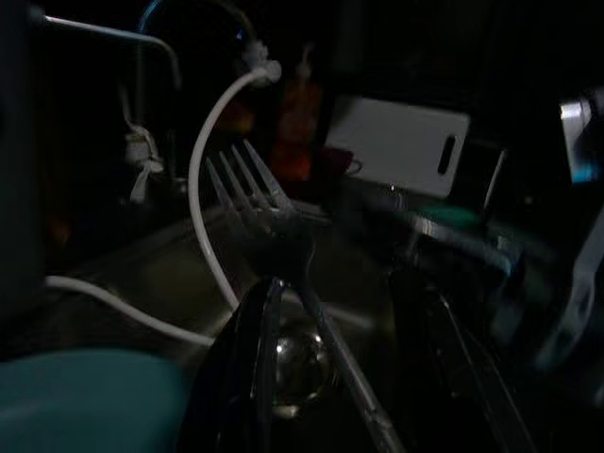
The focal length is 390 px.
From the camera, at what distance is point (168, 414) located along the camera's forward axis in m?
0.245

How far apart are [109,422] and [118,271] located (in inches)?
9.71

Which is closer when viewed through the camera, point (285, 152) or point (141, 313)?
point (141, 313)

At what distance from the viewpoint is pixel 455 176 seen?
89.2 centimetres

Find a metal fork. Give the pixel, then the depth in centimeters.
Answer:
[260,203], 14.3 centimeters

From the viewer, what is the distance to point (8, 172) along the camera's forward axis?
278 mm

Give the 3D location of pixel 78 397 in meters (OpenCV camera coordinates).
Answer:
(-0.150, 0.116, 0.252)

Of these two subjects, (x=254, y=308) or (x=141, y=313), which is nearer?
(x=254, y=308)

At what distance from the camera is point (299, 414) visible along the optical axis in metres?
0.513

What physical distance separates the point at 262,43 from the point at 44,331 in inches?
17.96

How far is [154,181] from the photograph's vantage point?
0.528 metres

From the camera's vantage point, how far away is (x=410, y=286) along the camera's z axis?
3.70 inches

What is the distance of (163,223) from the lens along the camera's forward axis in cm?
55.4

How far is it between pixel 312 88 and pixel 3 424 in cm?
70.8

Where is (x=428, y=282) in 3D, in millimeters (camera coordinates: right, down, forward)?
(30, 14, 93)

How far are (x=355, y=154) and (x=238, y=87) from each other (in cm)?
48.0

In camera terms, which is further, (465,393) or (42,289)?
(42,289)

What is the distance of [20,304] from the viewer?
321mm
